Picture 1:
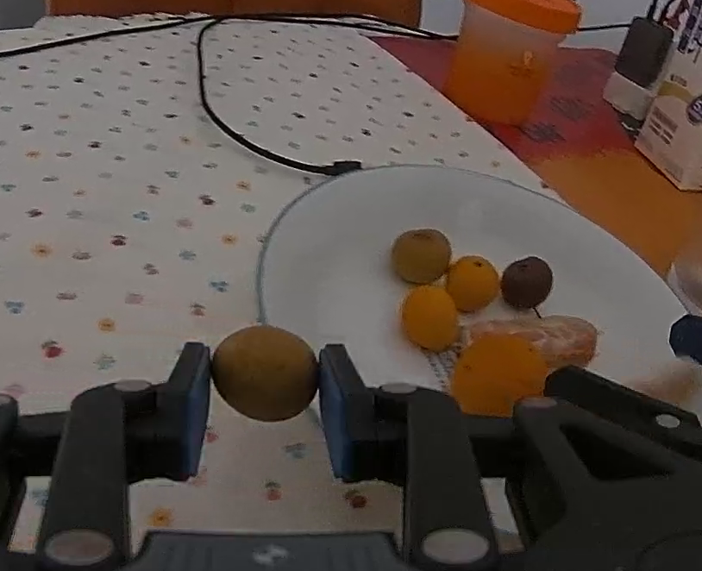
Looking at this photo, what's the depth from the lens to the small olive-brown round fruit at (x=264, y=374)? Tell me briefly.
About 13.9 centimeters.

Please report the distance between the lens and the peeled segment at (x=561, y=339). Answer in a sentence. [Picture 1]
I'd say 26.3 centimeters.

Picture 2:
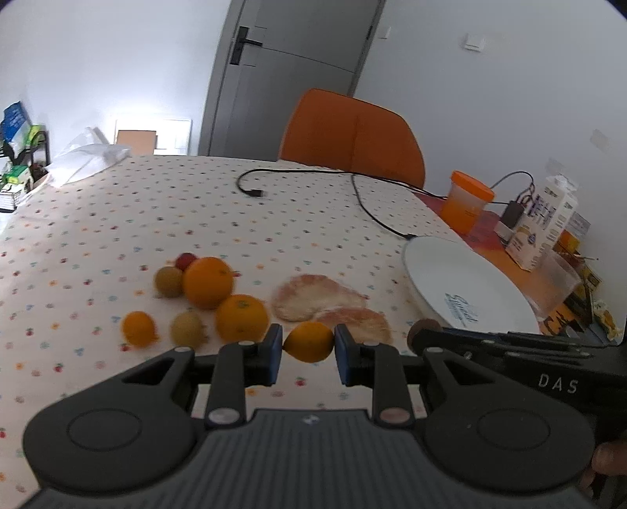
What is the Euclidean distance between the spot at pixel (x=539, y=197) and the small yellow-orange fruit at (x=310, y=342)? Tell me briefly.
About 62.8 centimeters.

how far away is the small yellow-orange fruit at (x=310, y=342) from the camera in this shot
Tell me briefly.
About 13.7 centimeters from the camera.

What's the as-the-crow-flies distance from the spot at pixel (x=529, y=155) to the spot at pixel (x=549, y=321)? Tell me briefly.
Approximately 66.8 centimeters.

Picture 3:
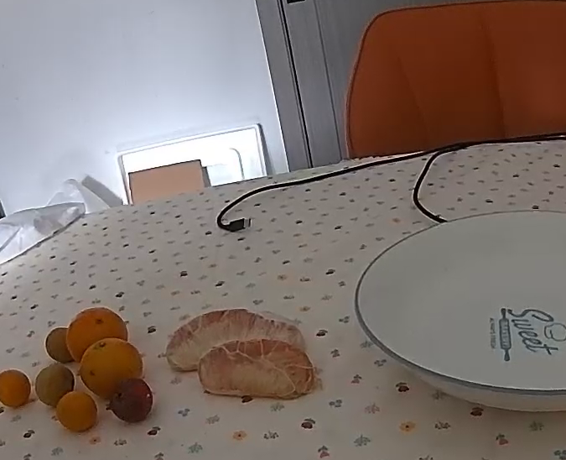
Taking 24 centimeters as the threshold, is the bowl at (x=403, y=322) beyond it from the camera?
Yes.

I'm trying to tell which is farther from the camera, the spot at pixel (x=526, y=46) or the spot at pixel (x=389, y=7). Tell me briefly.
The spot at pixel (x=389, y=7), I'd say.

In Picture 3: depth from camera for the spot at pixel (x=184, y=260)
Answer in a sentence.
Its depth is about 56.2 centimeters.

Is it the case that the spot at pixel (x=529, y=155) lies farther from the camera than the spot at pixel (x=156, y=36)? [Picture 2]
No.

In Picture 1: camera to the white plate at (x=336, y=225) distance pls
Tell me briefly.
Close to 28.5 centimeters.

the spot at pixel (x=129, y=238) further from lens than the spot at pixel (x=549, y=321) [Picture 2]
No.

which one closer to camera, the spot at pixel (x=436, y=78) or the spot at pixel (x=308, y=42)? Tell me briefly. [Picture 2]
Looks like the spot at pixel (x=436, y=78).

